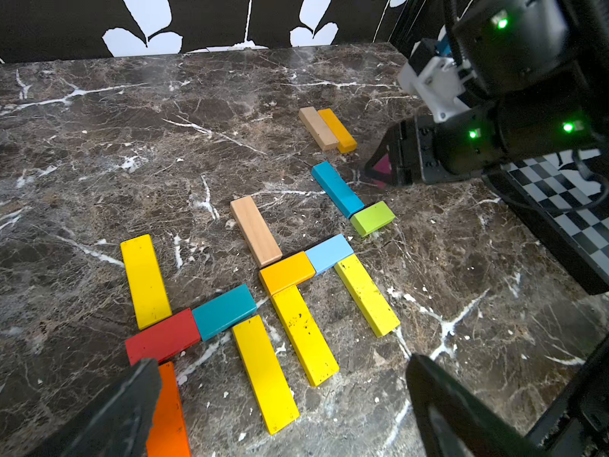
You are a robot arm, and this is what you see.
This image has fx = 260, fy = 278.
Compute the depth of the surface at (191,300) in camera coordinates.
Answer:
Estimated at 26.2 centimetres.
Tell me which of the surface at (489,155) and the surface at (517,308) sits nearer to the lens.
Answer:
That's the surface at (489,155).
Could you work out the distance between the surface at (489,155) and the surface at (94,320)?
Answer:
Approximately 39.1 centimetres.
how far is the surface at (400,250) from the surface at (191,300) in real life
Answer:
It comes to 27.8 centimetres.
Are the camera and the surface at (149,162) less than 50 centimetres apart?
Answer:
yes
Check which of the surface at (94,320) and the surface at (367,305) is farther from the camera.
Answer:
My answer is the surface at (367,305).
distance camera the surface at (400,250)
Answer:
Maybe 37.3 centimetres.
